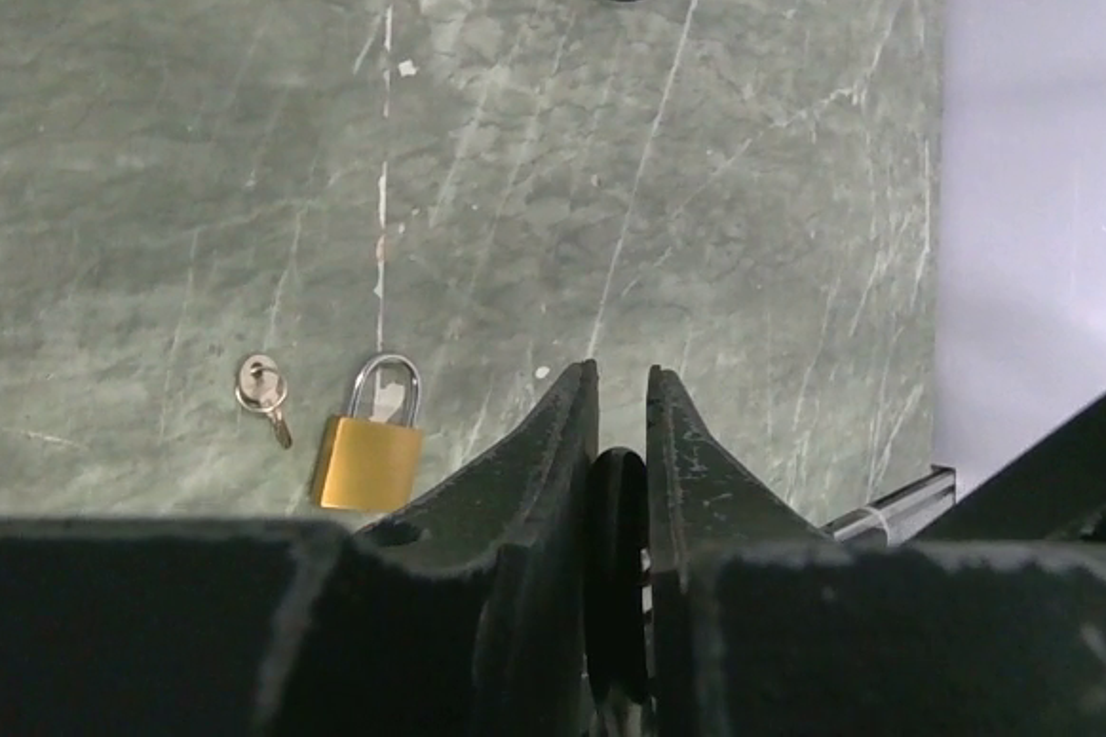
Prompt: If the image were rotated 180 degrees, which side would the key seen at (261, 384) be on, right or left?
Response: right

Prompt: If one arm comes in from the left edge of the photo and another from the right, which arm is nearer to the key seen at (261, 384), left or right?
Response: left

Prompt: If you stood beside the camera facing the same way as the lens, which side is the brass padlock on, right or left?
Response: left

